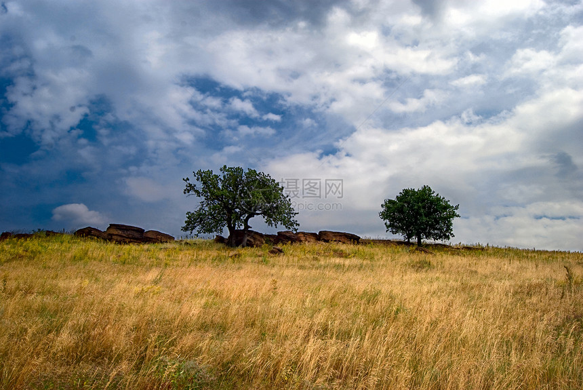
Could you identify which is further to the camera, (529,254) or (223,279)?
(529,254)

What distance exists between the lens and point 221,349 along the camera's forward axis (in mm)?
5082

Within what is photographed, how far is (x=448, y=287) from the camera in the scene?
1238cm

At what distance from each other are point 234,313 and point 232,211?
2691cm

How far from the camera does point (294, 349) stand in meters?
5.31

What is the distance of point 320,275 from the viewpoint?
15094mm

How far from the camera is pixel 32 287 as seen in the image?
966cm

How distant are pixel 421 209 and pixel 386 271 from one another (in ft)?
70.4

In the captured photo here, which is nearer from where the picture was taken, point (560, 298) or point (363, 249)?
point (560, 298)

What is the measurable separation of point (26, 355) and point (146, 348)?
1615 mm

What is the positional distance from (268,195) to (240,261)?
1443 centimetres

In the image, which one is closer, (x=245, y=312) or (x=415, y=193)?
(x=245, y=312)

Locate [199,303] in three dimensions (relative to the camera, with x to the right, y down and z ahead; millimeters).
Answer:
(-2278, 2690, 7875)

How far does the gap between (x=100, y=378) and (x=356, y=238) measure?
37.3 metres

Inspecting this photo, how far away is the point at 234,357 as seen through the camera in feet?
16.8

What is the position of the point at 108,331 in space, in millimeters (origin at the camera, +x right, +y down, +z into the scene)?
(-3183, 2365, 5512)

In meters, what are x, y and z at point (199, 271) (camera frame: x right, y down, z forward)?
(-4.16, 3.47, 14.38)

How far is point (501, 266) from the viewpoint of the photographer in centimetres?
1973

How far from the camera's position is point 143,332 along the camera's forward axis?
564 cm

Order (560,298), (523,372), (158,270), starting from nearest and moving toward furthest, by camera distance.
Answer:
(523,372) < (560,298) < (158,270)

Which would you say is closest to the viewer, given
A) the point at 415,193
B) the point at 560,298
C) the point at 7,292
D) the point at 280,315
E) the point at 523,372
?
the point at 523,372

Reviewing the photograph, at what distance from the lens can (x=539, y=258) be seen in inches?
1070

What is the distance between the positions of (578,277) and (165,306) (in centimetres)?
1822
